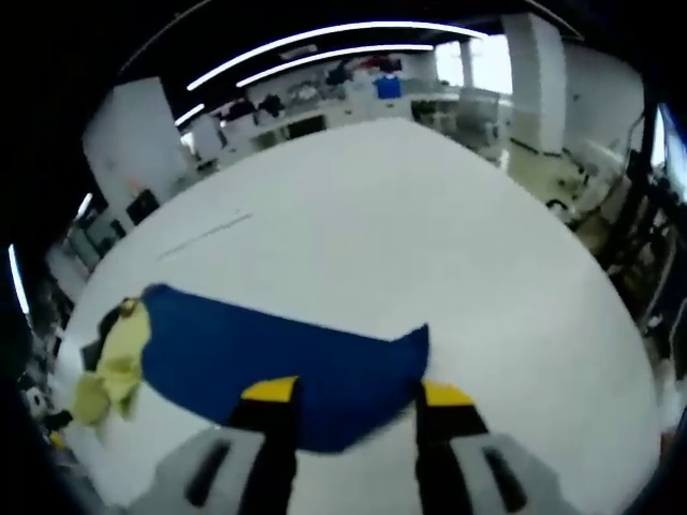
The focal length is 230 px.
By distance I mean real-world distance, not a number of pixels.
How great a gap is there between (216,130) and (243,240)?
2387 millimetres

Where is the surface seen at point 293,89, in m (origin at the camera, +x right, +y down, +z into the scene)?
(-1.413, -4.458, 3.851)

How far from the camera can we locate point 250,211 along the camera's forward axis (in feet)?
1.232

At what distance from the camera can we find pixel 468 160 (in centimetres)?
34.4

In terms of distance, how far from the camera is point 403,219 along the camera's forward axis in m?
0.253

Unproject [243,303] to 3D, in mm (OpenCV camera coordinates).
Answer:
(-117, 28, 220)

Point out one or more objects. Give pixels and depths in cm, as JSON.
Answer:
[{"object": "blue sleeve", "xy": [268, 350], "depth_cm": 17.1}]

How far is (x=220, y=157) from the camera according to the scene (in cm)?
180.2

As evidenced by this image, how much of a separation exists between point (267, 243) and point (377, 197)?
0.162 m

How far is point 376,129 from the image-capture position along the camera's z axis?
24.75 inches

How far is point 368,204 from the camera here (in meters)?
0.293

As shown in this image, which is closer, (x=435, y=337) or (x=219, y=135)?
(x=435, y=337)

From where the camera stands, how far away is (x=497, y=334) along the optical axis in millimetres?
140

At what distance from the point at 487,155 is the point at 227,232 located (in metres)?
3.121

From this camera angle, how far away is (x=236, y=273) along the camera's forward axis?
0.850 ft

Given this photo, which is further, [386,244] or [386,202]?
[386,202]

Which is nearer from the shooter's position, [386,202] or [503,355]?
[503,355]

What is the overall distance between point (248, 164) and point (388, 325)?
2.659 ft
